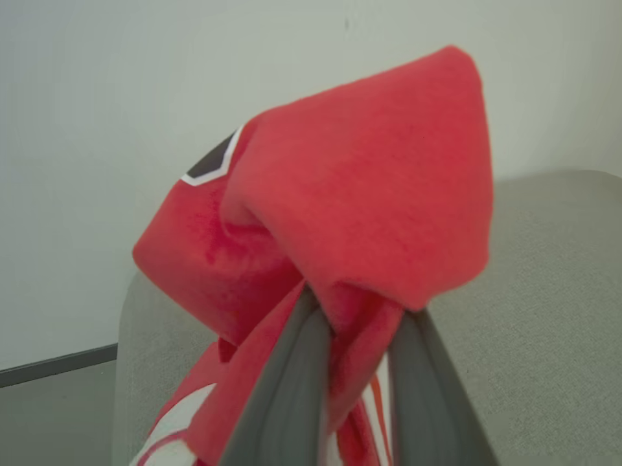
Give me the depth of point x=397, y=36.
0.371m.
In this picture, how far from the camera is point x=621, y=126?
0.583m.
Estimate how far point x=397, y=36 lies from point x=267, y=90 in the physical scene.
0.170m.
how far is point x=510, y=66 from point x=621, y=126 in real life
0.390m.
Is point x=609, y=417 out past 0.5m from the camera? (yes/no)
No.
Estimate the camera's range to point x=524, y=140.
0.538m.
